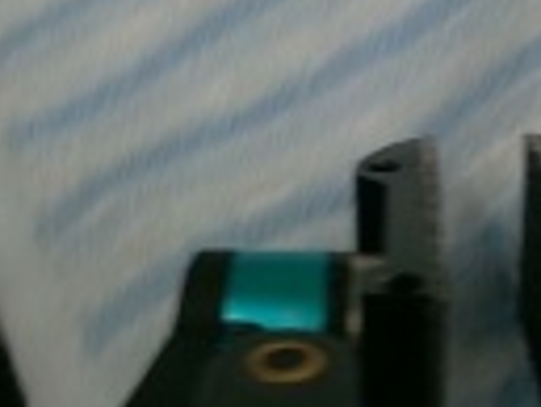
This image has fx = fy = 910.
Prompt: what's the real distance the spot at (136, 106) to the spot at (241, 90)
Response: 1.7 cm

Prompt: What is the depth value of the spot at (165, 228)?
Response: 14.4 cm

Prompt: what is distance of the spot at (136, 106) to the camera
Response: 14.9 cm

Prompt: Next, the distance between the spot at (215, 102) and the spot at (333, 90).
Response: 1.9 cm

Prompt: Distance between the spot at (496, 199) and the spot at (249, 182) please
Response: 4.0 cm

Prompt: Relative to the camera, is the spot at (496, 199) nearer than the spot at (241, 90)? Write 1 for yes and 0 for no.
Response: 1

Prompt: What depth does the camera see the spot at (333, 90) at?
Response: 14.7 cm

